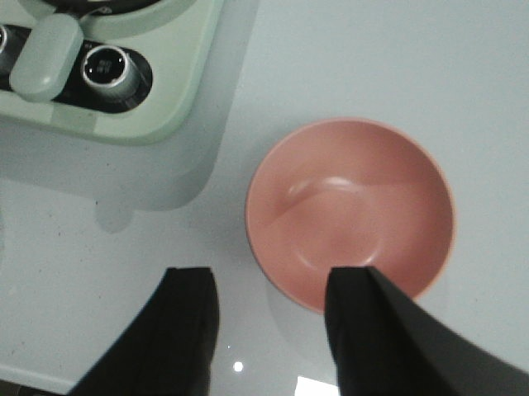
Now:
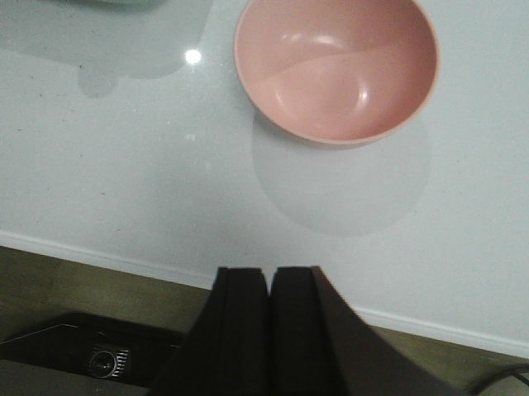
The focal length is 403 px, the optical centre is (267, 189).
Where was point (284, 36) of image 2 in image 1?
[295, 182]
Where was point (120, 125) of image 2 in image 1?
[137, 264]
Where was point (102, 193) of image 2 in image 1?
hidden
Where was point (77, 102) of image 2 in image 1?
[95, 240]
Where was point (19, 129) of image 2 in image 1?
[41, 270]
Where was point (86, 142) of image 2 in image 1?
[105, 283]
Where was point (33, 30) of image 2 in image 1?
[51, 164]
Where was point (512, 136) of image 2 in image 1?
out of view
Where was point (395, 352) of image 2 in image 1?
on the gripper
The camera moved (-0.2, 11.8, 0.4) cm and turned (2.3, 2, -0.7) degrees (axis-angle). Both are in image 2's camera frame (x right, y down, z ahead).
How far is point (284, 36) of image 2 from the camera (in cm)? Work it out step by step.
In image 1: (295, 182)
Lens distortion: small
Without the rotation = (295, 182) rotated by (-2.3, -2, 0.7) degrees = (281, 198)
Disparity in y = 198 - 36 = 162 px
Pixels from centre = 198 - 189 = 9 px
Depth = (focal length · move down - pixels from centre · move ahead) / disparity = (403 · 11.8 - 9 · 0.4) / 162 = (4755.4 - 3.6) / 162 = 4751.8 / 162 = 29.3 cm
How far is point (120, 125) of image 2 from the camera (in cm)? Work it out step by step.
In image 1: (137, 264)
Lens distortion: small
Without the rotation = (137, 264) rotated by (-2.3, -2, 0.7) degrees = (119, 280)
Disparity in y = 280 - 125 = 155 px
Pixels from centre = 280 - 189 = 91 px
Depth = (focal length · move down - pixels from centre · move ahead) / disparity = (403 · 11.8 - 91 · 0.4) / 155 = (4755.4 - 36.4) / 155 = 4719 / 155 = 30.4 cm
